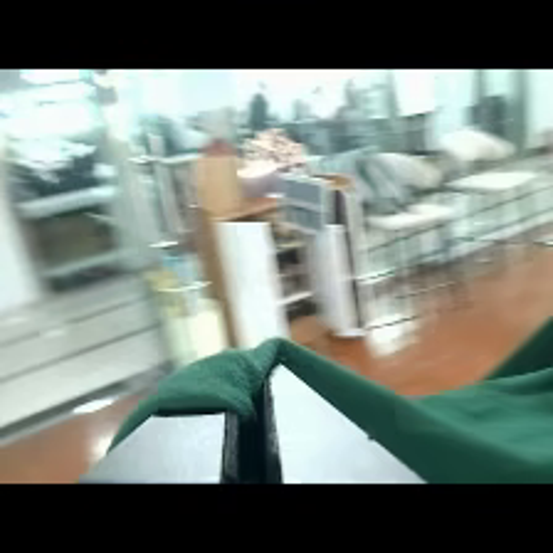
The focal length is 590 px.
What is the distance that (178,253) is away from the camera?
125.25 inches
